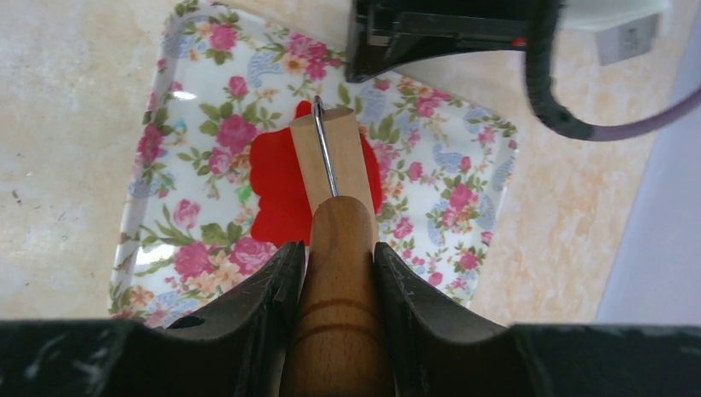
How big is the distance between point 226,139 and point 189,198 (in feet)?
0.154

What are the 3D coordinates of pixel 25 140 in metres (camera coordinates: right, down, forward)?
(-0.184, -0.033, 0.205)

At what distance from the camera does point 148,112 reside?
225 millimetres

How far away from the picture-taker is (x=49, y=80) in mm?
204

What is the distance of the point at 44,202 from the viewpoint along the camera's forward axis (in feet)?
0.703

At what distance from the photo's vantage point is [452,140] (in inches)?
12.64

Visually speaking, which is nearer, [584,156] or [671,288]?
[584,156]

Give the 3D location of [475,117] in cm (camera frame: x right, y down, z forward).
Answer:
(11.2, -7.2, 32.8)

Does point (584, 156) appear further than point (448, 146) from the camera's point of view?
Yes

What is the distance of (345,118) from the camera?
216mm

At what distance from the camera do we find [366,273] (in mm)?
118

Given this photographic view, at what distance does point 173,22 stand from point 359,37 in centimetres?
11.5

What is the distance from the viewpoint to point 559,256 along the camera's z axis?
420 millimetres

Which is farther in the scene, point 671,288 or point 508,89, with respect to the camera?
point 671,288

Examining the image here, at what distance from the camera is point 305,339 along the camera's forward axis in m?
0.090

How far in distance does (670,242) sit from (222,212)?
51.3 cm

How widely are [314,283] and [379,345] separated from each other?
0.029m

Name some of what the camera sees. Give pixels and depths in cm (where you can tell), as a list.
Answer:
- floral tray (200, 60): 23.1 cm
- wooden rolling pin (332, 154)
